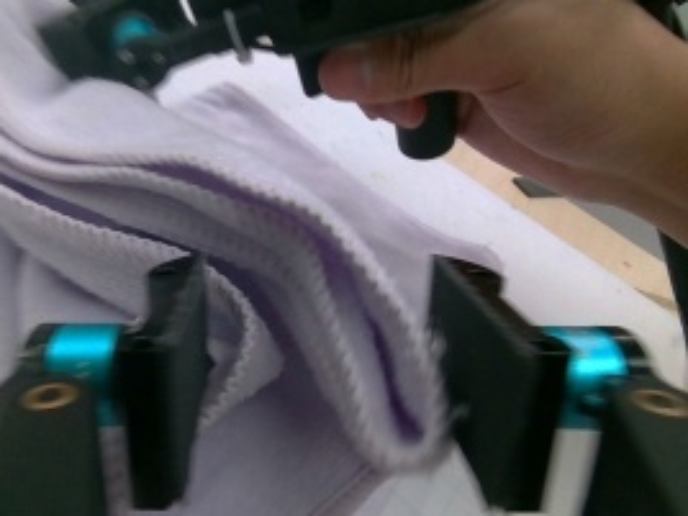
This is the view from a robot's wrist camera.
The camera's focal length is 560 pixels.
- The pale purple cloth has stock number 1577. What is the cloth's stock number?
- The cloth's stock number is 1577.
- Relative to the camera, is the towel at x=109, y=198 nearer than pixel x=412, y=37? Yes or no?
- yes
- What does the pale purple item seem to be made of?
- It seems to be made of soft fabric.
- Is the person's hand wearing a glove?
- No, the hand is bare.
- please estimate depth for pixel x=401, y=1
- 145 millimetres
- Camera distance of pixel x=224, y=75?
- 360 millimetres
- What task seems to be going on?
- Handling or folding cloth
